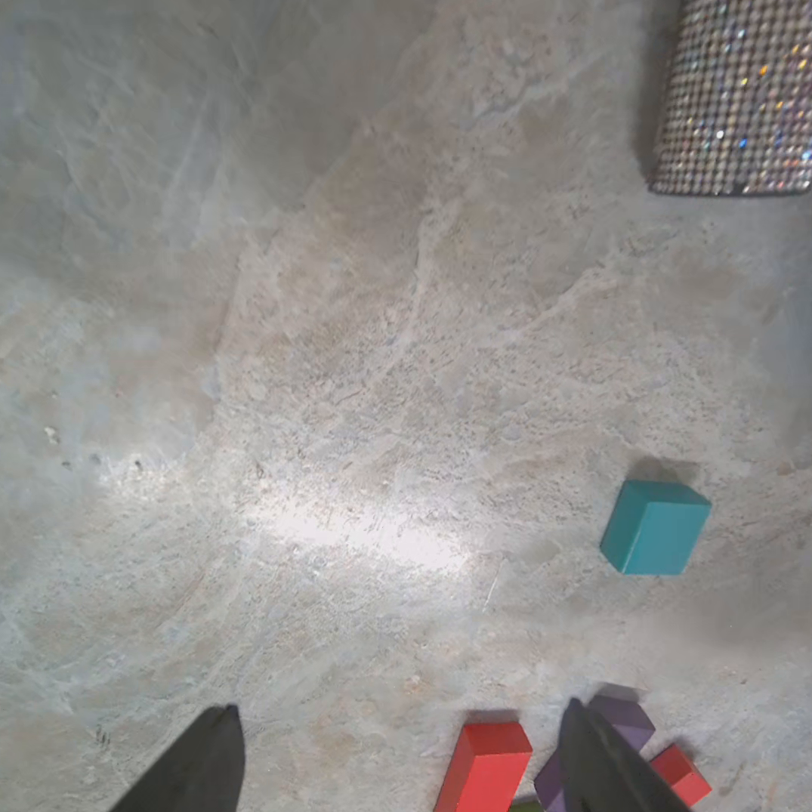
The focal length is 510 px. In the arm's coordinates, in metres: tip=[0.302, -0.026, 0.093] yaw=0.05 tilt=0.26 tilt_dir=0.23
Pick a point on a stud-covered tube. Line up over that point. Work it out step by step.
Stud-covered tube: pixel (757, 82)
Going straight down, the gripper lands at: (343, 498)
Error right in the image ≈ 0.092 m
Error up in the image ≈ 0.106 m
Image right, in the arm's axes = (cos(yaw), sin(yaw)) = (cos(0.05), sin(0.05)) = (0.999, 0.050)
Image up, in the arm's axes = (-sin(yaw), cos(yaw)) = (-0.050, 0.999)
Move = error right × image right + error up × image up = 0.092 × (0.999, 0.050) + 0.106 × (-0.050, 0.999) = (0.087, 0.110) m
New position = tip + move = (0.302, -0.026) + (0.087, 0.110) = (0.389, 0.084) m
Distance to move = √(0.087² + 0.110²) = 0.140 m
Lined up before moving (within 0.02 m)? 0.140 ≥ 0.02, so no
